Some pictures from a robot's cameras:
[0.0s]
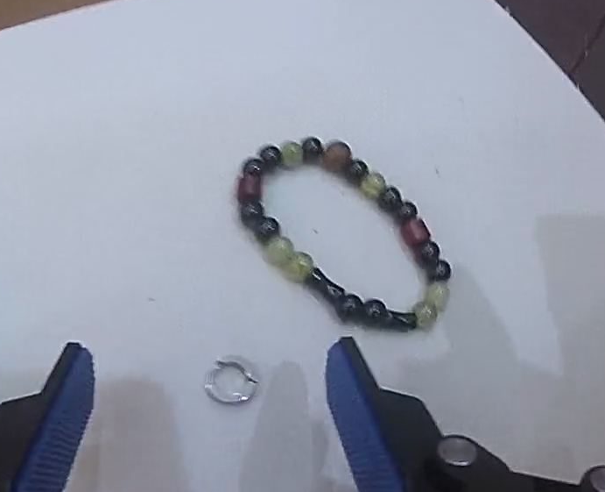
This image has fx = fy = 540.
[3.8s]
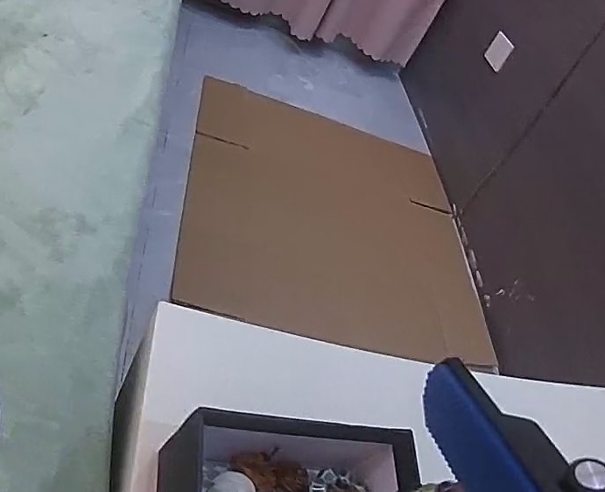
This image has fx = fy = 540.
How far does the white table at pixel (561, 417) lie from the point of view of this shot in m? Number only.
0.389

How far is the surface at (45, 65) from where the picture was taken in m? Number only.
0.388

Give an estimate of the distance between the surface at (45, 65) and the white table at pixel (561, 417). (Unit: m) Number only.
0.512

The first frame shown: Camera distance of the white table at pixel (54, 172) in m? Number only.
0.160

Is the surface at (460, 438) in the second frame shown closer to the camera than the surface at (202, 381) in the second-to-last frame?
Yes.

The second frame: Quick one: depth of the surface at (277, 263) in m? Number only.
1.006

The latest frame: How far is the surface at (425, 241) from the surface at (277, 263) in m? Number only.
0.423

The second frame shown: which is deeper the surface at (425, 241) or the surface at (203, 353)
surface at (425, 241)

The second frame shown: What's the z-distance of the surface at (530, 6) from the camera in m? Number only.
1.219

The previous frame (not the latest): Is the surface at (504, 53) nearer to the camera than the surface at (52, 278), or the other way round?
surface at (52, 278)

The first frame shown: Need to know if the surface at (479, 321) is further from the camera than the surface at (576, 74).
No.

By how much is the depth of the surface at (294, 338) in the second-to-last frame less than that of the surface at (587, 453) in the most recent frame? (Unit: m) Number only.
0.221

